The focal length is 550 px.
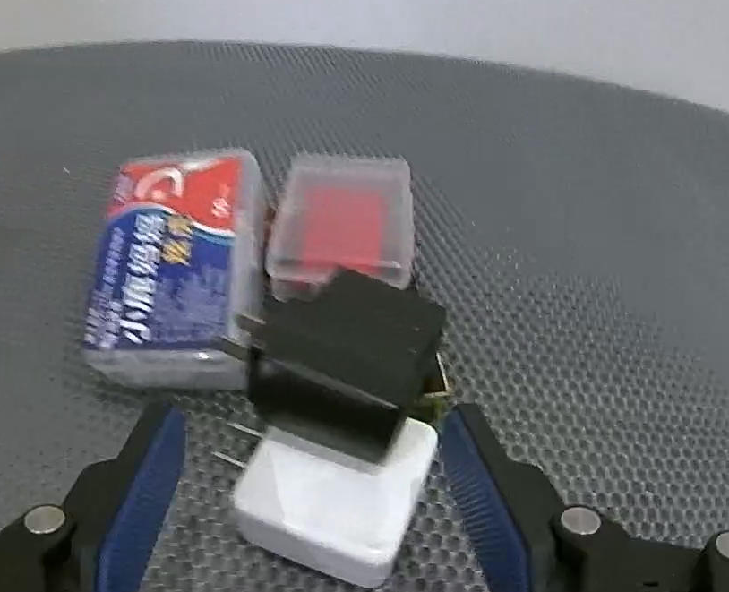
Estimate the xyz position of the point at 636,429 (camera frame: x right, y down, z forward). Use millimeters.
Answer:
(113, 56, 204)

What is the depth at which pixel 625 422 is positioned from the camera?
20.7 centimetres

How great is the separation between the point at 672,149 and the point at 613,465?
27.6 centimetres

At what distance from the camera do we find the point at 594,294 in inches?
10.12

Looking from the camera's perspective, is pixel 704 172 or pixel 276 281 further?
pixel 704 172

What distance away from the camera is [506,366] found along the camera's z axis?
227 mm

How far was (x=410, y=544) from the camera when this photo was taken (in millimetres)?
175

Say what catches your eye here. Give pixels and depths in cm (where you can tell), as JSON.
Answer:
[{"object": "black plug", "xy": [344, 363]}, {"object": "white charger", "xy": [335, 497], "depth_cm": 15.4}]

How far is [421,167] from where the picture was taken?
0.317m

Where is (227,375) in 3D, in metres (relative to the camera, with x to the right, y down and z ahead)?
(-0.048, 0.028, 0.188)

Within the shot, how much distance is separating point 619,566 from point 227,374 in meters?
0.147

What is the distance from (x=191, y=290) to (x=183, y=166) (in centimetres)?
5.8

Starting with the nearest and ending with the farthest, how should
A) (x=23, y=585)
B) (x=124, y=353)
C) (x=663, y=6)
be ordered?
(x=23, y=585) → (x=124, y=353) → (x=663, y=6)

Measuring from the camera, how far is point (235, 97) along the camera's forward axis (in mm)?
358

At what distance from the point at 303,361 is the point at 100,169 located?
0.779 ft

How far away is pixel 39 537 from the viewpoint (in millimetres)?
67

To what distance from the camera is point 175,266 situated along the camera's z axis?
0.618 ft

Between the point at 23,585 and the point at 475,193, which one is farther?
the point at 475,193
